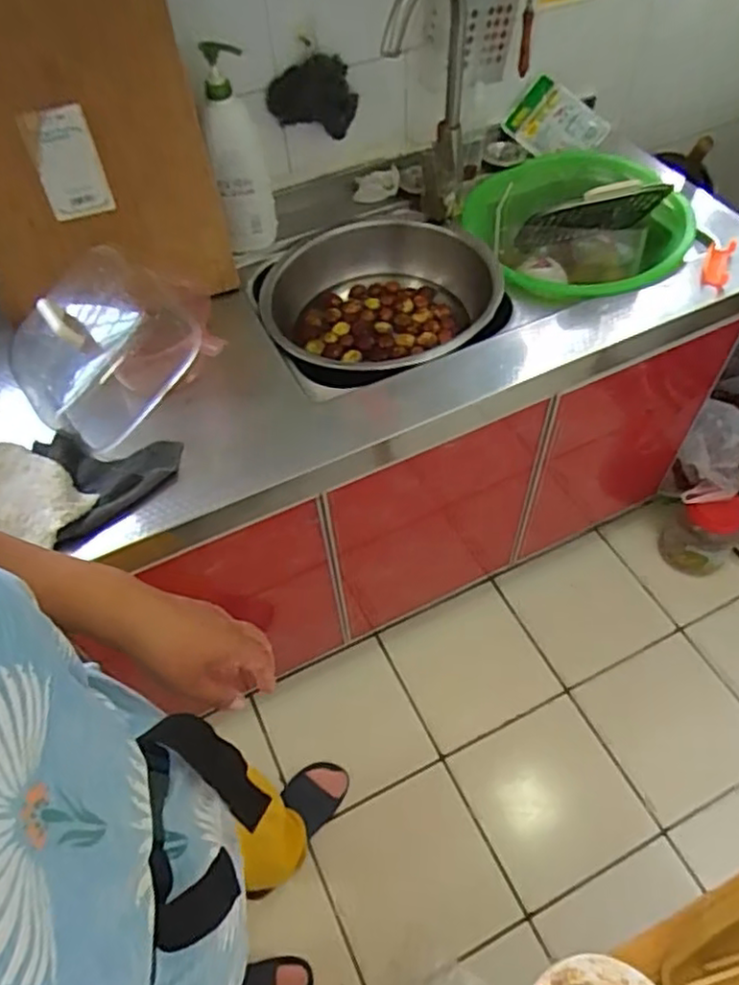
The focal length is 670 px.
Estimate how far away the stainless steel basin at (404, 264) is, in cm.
108.0
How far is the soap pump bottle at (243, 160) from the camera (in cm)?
100.4
